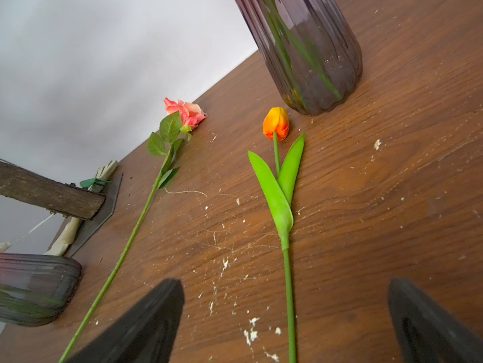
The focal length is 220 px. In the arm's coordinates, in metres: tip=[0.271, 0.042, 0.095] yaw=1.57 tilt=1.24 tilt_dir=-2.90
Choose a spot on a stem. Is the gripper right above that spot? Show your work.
Stem: at (286, 251)
Where the gripper would land: (356, 322)
Error right in the picture ≈ -0.050 m
Error up in the picture ≈ 0.053 m
Picture right, in the arm's axes = (cos(yaw), sin(yaw)) = (cos(1.57), sin(1.57)) = (0.001, 1.000)
Picture up, in the arm's axes = (-sin(yaw), cos(yaw)) = (-1.000, 0.001)
Move = error right × picture right + error up × picture up = -0.050 × (0.001, 1.000) + 0.053 × (-1.000, 0.001) = (-0.053, -0.050) m
New position = tip + move = (0.271, 0.042) + (-0.053, -0.050) = (0.218, -0.008) m
Distance to move = √((-0.053)² + (-0.050)²) = 0.073 m
Lined up (within 0.02 m)? 0.073 ≥ 0.02, so no
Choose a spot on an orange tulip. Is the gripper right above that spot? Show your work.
Orange tulip: at (277, 122)
Where the gripper would land: (356, 322)
Error right in the picture ≈ -0.045 m
Error up in the picture ≈ 0.193 m
Picture right, in the arm's axes = (cos(yaw), sin(yaw)) = (cos(1.57), sin(1.57)) = (0.001, 1.000)
Picture up, in the arm's axes = (-sin(yaw), cos(yaw)) = (-1.000, 0.001)
Move = error right × picture right + error up × picture up = -0.045 × (0.001, 1.000) + 0.193 × (-1.000, 0.001) = (-0.193, -0.045) m
New position = tip + move = (0.271, 0.042) + (-0.193, -0.045) = (0.078, -0.003) m
Distance to move = √((-0.193)² + (-0.045)²) = 0.198 m
Lined up (within 0.02 m)? 0.198 ≥ 0.02, so no
